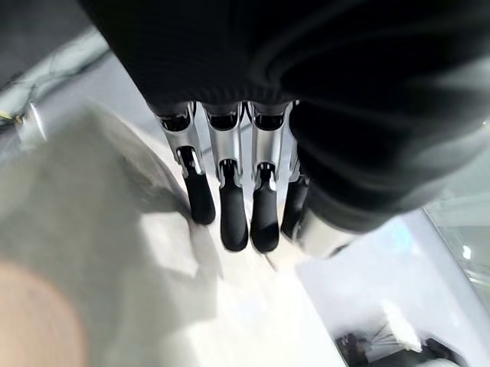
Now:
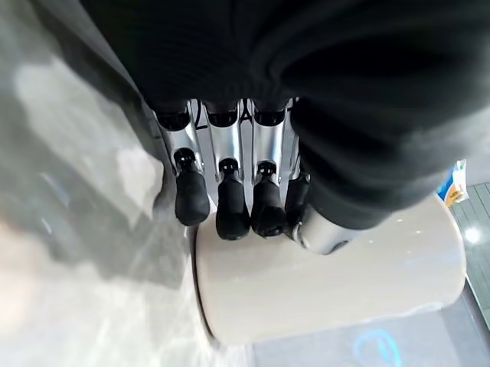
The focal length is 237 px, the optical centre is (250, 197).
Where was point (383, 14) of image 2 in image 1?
on the gripper
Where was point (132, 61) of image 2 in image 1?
on the gripper
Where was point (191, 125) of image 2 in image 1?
on the gripper
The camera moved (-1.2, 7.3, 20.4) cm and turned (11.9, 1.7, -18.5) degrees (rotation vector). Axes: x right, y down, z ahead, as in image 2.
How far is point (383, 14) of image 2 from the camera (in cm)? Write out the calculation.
Match in image 1: it moves with the camera, so can't triangulate
Estimated depth ≈ 3.7 cm
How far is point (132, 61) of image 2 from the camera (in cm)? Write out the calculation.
Match in image 1: it moves with the camera, so can't triangulate
Estimated depth ≈ 6.1 cm
